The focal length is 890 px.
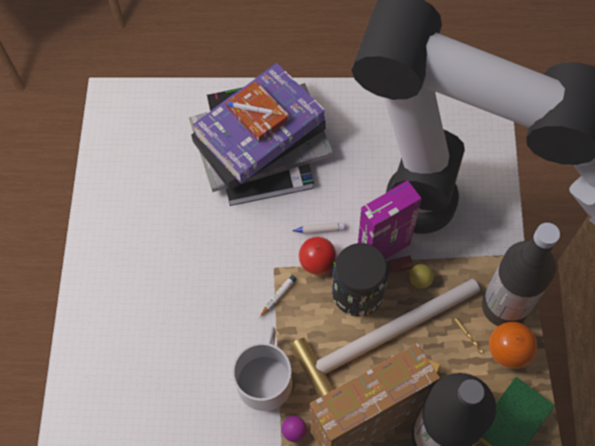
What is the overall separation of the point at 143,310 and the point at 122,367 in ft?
0.337

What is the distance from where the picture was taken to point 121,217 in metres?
1.557

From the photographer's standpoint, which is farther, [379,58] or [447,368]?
[447,368]

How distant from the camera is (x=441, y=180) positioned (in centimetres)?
139.0

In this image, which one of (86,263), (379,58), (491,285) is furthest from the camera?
(86,263)

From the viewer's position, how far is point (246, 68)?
2785 mm

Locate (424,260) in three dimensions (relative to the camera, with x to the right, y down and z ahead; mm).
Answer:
(214, 64, 1511)

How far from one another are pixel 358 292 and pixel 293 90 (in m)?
0.388

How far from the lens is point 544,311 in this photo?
96.09 inches

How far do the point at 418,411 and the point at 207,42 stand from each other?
1.749 metres

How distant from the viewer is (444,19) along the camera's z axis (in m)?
2.841

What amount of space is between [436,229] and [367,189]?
14.1 centimetres

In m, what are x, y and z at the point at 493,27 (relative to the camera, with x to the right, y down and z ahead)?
(0.616, -0.614, 2.824)

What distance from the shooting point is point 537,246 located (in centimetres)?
121.6

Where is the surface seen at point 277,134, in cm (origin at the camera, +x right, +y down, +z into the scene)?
(-3.4, -14.9, 150.2)

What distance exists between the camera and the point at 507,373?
4.690 feet

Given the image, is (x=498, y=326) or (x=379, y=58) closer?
(x=379, y=58)

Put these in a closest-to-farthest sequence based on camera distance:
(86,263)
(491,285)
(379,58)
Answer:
(379,58) < (491,285) < (86,263)

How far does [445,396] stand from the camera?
1149 millimetres

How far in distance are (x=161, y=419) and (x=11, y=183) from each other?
145.0 cm

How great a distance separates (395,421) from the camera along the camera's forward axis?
135.0 centimetres

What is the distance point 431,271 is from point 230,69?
1494 mm
